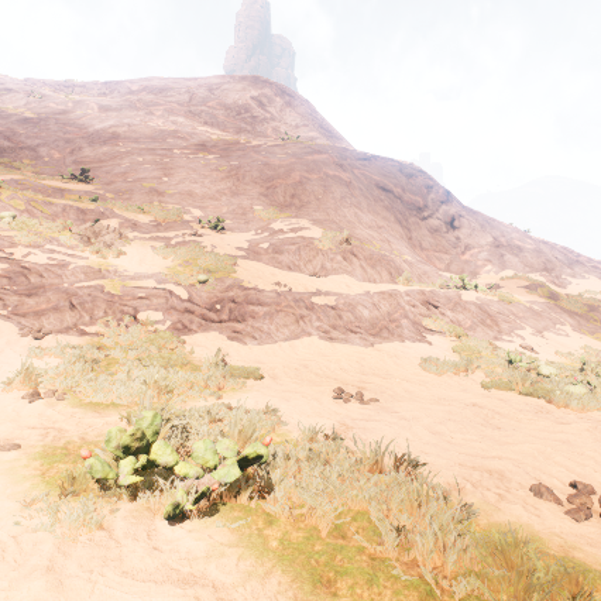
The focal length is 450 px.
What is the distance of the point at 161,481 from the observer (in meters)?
2.89

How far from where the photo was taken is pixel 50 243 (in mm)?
10679

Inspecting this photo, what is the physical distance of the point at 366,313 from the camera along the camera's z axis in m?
10.5

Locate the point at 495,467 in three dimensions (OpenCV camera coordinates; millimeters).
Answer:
(1613, 1362, 3650)

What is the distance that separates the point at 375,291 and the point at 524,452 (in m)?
7.69

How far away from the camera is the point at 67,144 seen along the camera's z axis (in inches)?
892

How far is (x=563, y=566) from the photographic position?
2.14 metres

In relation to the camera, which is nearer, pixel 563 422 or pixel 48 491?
pixel 48 491

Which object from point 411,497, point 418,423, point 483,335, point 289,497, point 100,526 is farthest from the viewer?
point 483,335

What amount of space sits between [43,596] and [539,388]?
6.72 metres

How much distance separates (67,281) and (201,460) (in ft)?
25.1

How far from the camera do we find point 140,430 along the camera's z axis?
9.18 feet

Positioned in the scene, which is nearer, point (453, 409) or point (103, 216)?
point (453, 409)

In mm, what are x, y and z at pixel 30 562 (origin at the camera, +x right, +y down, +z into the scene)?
(-1228, 1195, 2290)

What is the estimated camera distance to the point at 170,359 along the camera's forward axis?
268 inches

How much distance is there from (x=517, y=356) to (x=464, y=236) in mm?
16977

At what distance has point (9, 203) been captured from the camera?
1202cm

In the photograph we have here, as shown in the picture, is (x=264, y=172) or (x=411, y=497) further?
(x=264, y=172)

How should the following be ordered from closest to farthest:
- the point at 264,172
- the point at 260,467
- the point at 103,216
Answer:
the point at 260,467
the point at 103,216
the point at 264,172

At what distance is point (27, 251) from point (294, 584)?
996cm

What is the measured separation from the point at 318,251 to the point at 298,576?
1198 cm

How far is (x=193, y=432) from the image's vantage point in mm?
3706

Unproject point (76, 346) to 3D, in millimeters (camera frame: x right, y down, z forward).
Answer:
(-3282, 654, 7126)
